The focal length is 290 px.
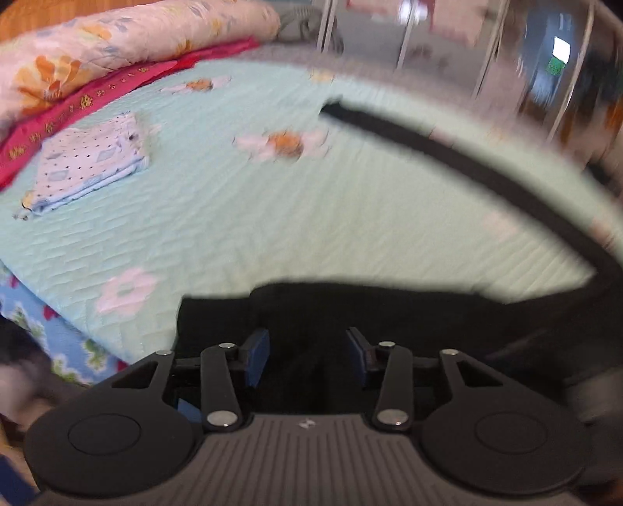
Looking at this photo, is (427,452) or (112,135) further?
(112,135)

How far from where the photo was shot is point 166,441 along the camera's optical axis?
0.05 meters

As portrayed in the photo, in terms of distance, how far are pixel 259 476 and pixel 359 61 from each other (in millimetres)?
1536

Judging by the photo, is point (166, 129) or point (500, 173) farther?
point (500, 173)

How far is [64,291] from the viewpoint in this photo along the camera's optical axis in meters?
0.18

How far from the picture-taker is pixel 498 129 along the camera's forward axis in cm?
77.0

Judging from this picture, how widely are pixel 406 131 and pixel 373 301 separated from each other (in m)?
0.44

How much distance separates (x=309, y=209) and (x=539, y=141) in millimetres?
1290

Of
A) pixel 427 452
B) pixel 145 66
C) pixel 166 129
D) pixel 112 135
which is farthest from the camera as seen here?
pixel 145 66

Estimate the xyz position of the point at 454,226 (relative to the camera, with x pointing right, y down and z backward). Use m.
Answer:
(0.181, -0.048, -0.319)

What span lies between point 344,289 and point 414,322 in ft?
0.20

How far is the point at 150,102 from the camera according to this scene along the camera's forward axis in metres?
0.48

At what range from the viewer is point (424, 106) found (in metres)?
0.70

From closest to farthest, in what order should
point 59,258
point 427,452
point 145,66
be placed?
1. point 427,452
2. point 59,258
3. point 145,66

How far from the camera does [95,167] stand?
0.935 ft

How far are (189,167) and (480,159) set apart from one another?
1.804ft

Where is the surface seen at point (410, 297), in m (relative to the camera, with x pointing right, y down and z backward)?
(0.083, 0.025, -0.221)

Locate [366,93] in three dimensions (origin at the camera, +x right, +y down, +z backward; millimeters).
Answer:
(162, -467, -671)

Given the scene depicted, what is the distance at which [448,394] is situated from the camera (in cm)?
7.1

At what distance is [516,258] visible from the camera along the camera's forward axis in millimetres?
302

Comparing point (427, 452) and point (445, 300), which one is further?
point (445, 300)

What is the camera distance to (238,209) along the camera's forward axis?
11.13 inches

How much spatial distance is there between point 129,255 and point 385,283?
0.23m
